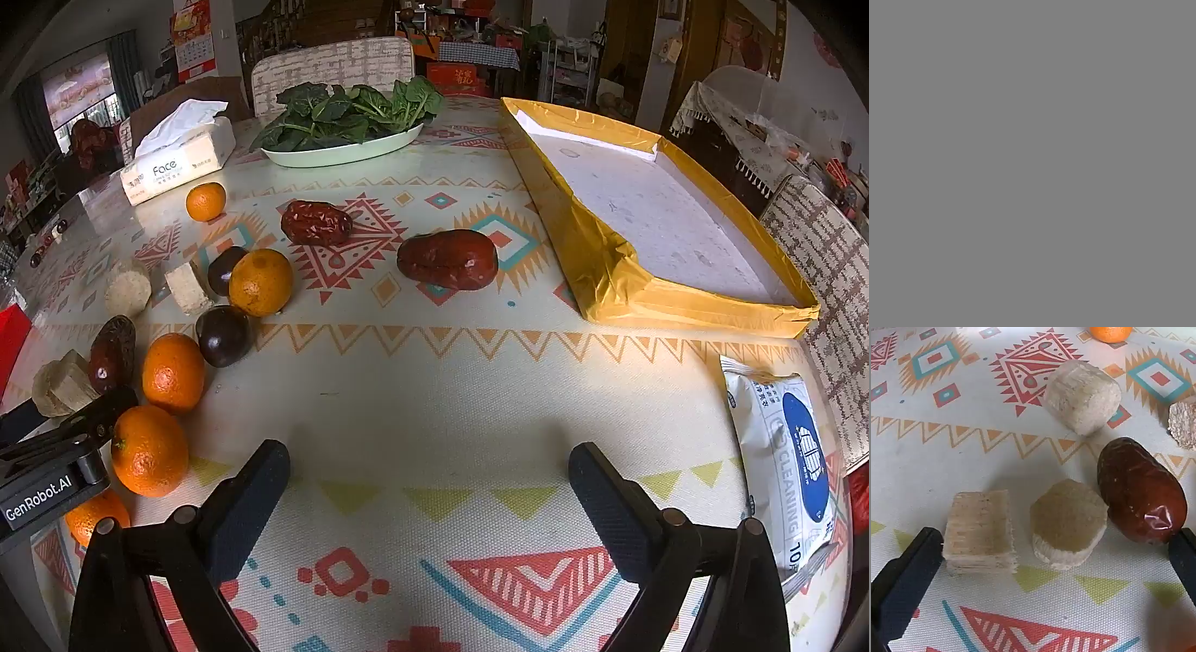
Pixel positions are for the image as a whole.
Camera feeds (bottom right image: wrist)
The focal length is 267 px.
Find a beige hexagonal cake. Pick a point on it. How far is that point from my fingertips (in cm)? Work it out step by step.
Where the fingertips would meet: at (1056, 522), depth ≈ 13.1 cm
Beige hexagonal cake: at (1068, 523), depth ≈ 8.5 cm
Ahead = object depth − fingertip depth = 8.5 − 13.1 = -4.6 cm
Right of the fingertips ≈ 0.4 cm
Down from the fingertips ≈ -1.2 cm
Straight-line distance = √(ahead² + right² + down²) = √((-4.6)² + 0.4² + (-1.2)²) = 4.8 cm
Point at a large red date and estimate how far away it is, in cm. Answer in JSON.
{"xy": [1141, 491], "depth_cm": 9.8}
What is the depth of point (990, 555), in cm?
8.1
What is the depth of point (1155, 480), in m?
0.10
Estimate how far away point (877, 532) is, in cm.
11.0
